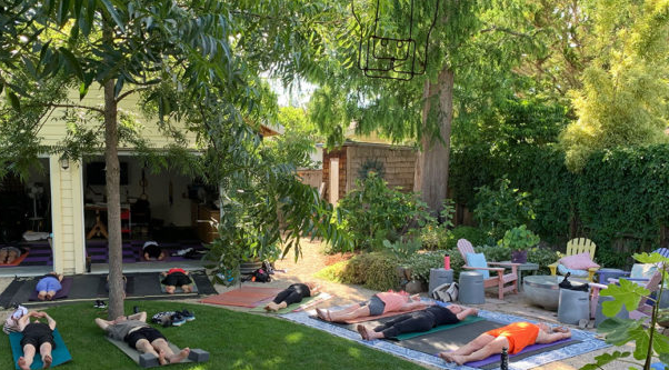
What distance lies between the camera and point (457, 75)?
44.9 ft

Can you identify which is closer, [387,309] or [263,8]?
[263,8]

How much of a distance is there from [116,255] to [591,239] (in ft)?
27.8

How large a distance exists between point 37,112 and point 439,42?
26.1 feet

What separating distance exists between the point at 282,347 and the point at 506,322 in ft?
11.1

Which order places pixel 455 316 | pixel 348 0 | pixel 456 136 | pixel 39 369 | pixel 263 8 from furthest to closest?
pixel 456 136 → pixel 348 0 → pixel 455 316 → pixel 39 369 → pixel 263 8

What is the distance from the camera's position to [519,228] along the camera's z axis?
11.0 meters

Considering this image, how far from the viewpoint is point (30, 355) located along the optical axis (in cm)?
626

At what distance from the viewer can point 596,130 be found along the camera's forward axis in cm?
1094

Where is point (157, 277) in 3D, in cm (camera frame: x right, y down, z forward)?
(-352, 183, 1133)

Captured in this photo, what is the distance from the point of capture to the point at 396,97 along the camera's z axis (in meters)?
13.6

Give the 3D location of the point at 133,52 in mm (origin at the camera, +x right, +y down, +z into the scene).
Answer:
(-1185, -782, 3353)

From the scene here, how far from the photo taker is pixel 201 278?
11.4m

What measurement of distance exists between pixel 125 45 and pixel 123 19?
0.85 feet

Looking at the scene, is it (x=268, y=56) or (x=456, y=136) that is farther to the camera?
(x=456, y=136)

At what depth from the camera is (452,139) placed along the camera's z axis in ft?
50.8

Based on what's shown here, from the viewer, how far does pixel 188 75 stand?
11.7 feet

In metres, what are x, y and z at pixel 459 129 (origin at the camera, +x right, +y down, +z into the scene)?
(3.19, -1.42, 14.48)

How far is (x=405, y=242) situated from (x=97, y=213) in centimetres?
813

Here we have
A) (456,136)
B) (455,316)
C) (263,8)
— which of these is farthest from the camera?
(456,136)

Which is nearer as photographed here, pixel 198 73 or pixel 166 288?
pixel 198 73

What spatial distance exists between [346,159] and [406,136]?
10.0 ft

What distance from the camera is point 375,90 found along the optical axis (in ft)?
41.6
